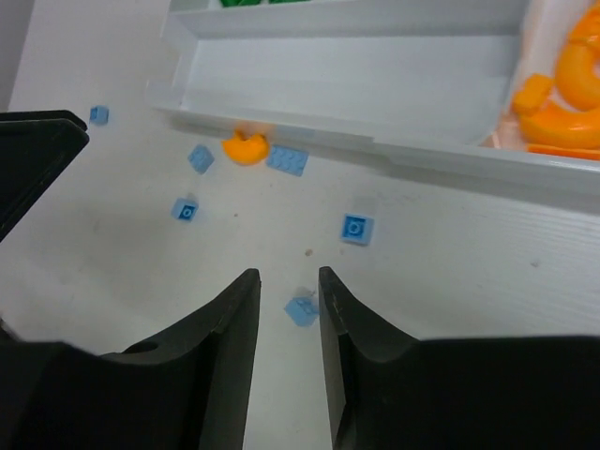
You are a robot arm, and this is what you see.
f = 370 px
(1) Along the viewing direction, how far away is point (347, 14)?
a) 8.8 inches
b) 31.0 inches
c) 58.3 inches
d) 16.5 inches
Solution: a) 8.8 inches
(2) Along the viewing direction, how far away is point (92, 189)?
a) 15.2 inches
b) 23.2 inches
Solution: a) 15.2 inches
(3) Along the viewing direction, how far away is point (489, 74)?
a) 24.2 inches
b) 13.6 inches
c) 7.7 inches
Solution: c) 7.7 inches
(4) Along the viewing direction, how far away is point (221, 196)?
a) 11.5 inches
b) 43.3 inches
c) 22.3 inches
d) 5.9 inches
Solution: a) 11.5 inches
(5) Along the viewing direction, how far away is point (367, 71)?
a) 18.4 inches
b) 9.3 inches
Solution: b) 9.3 inches
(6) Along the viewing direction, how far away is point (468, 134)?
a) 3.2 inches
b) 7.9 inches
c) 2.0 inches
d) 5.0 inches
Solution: b) 7.9 inches
